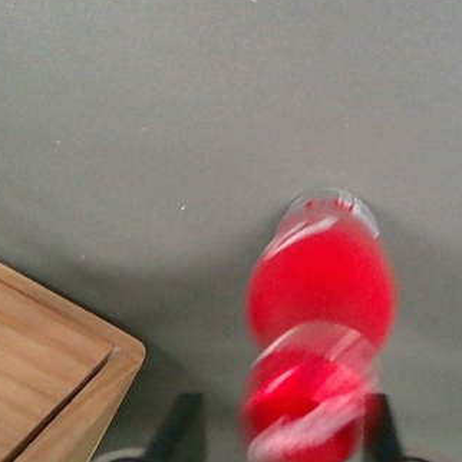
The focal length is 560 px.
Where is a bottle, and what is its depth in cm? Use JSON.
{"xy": [320, 317], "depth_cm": 16.0}
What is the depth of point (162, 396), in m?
0.331
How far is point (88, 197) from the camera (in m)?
0.302
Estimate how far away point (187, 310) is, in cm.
31.6
